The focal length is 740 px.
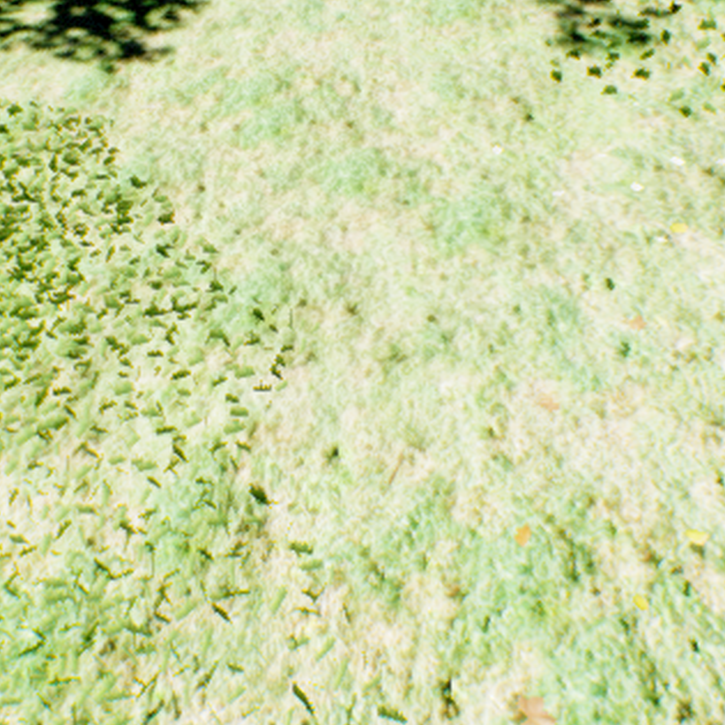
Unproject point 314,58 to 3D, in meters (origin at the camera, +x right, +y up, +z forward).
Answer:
(-0.40, 2.55, 5.81)

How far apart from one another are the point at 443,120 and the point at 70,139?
2.81m

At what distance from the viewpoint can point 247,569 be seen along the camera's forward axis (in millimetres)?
3374

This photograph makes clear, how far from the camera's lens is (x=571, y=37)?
581 cm

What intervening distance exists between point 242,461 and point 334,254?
1.44 m

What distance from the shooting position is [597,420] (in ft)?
12.4

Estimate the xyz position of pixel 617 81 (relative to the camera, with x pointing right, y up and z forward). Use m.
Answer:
(1.89, 2.11, 5.42)

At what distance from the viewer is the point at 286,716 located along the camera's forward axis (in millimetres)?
3005

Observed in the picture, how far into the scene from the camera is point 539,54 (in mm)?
5692

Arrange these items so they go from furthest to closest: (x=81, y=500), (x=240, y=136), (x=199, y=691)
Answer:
(x=240, y=136)
(x=81, y=500)
(x=199, y=691)

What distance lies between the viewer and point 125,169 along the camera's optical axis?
198 inches

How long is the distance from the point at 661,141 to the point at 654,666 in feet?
10.8

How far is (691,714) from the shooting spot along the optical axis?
3075 millimetres

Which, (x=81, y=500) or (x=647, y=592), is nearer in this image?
(x=647, y=592)

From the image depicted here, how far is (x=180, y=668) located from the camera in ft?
10.1

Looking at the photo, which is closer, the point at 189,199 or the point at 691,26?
the point at 189,199

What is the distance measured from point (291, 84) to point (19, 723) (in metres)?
4.48

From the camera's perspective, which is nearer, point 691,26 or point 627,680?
point 627,680

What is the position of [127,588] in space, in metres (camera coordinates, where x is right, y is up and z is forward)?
(-1.03, -0.94, 3.33)

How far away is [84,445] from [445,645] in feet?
6.21

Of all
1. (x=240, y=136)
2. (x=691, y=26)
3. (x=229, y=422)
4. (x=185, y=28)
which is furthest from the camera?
(x=185, y=28)

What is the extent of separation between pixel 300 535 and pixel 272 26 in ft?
15.3

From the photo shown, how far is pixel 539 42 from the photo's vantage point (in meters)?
5.79
